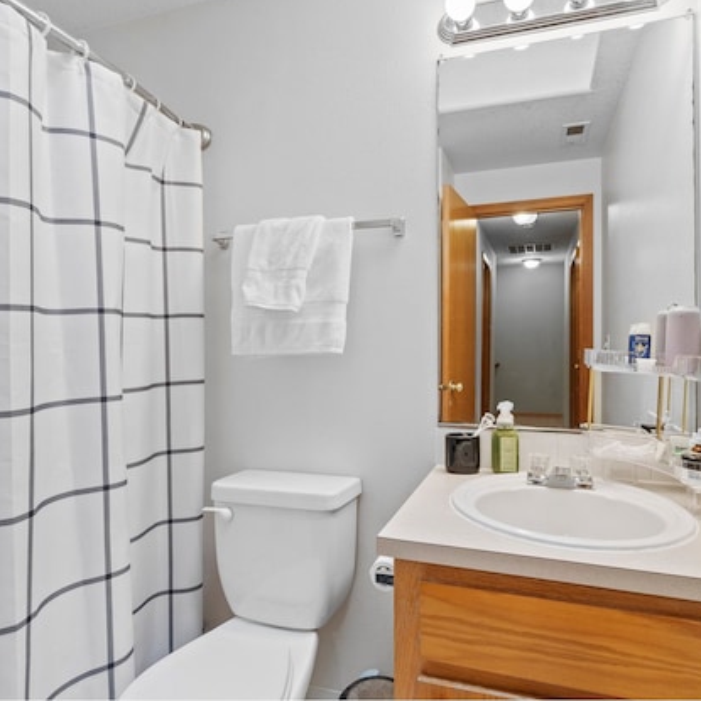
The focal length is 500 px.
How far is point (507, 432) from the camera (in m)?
1.352
